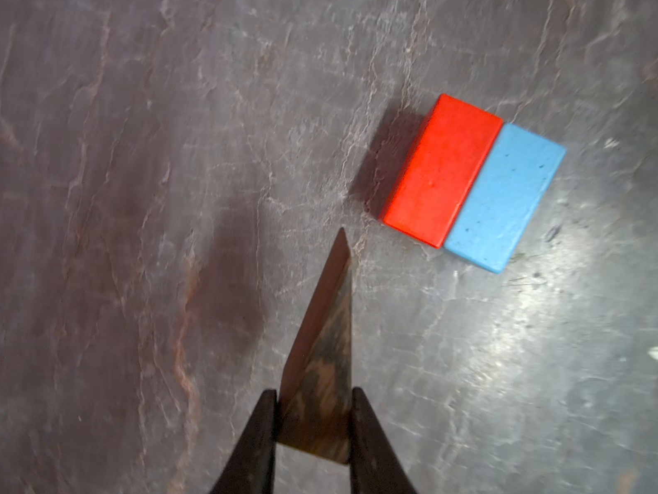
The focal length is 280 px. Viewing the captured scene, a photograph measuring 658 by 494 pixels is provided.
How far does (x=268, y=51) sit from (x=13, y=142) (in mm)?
191

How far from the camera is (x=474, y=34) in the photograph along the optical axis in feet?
0.492

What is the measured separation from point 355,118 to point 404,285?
93mm

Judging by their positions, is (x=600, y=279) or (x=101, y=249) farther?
(x=101, y=249)

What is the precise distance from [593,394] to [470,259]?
106 millimetres

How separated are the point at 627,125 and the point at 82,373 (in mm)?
357

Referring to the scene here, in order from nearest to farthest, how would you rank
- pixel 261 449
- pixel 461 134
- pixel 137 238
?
pixel 261 449, pixel 461 134, pixel 137 238

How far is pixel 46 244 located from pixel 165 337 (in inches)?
4.21

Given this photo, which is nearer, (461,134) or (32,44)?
(461,134)

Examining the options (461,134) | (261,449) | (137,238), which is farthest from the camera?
(137,238)

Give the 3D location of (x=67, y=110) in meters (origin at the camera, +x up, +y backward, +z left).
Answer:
(0.086, -0.175, 0.175)

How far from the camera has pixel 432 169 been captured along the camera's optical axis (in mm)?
129

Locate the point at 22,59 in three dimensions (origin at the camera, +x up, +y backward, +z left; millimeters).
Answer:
(119, -175, 208)

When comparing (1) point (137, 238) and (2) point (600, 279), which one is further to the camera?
(1) point (137, 238)

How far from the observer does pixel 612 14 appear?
0.472ft

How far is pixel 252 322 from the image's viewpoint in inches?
6.86

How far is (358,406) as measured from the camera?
8.3cm

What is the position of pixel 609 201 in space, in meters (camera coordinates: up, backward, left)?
(0.022, -0.151, -0.143)

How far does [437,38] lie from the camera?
0.497 feet

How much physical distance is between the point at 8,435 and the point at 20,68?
0.254 meters

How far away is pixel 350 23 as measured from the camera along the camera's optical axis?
155 millimetres

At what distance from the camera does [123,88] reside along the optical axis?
17.0cm

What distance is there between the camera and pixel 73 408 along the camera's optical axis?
0.633 feet
